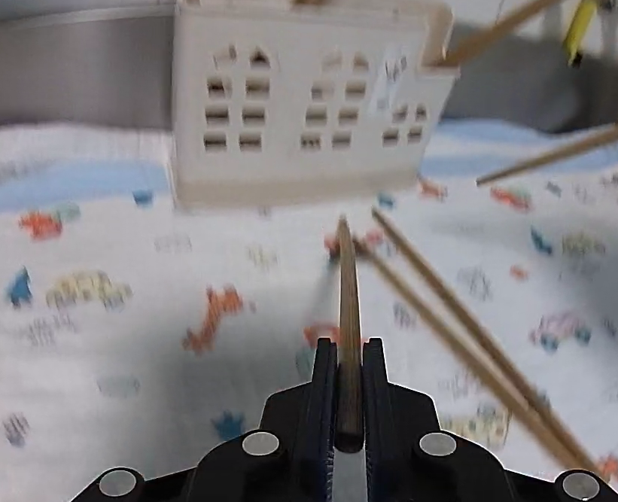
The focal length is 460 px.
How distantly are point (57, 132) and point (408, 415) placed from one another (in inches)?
12.55

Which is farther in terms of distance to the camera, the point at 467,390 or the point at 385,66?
the point at 385,66

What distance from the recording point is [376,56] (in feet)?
0.851

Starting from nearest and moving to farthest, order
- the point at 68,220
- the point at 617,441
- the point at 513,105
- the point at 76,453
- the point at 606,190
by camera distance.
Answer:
the point at 76,453 < the point at 617,441 < the point at 68,220 < the point at 606,190 < the point at 513,105

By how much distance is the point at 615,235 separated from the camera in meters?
0.373

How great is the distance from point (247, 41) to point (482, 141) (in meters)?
0.312

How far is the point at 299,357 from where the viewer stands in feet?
0.787

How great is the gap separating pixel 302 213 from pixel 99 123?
0.571ft

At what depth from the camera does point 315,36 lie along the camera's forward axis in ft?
0.782

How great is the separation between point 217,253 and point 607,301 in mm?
292

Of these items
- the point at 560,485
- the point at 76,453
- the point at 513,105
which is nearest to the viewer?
the point at 560,485

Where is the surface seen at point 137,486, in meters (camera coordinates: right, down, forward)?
(-0.030, 0.041, 0.069)

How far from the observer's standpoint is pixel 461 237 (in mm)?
334

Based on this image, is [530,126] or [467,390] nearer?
[467,390]

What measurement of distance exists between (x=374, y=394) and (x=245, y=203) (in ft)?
0.778

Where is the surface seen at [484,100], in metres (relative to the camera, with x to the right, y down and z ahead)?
(0.186, -0.161, 0.454)

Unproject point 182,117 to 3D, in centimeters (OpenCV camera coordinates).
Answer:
(-7.7, -7.9, 26.3)

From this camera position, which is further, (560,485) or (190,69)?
(190,69)

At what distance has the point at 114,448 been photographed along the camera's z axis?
0.609ft

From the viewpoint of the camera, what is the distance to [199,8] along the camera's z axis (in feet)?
0.695

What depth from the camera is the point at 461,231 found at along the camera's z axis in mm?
341

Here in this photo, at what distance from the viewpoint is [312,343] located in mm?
248

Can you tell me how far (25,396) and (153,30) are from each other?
0.818 feet
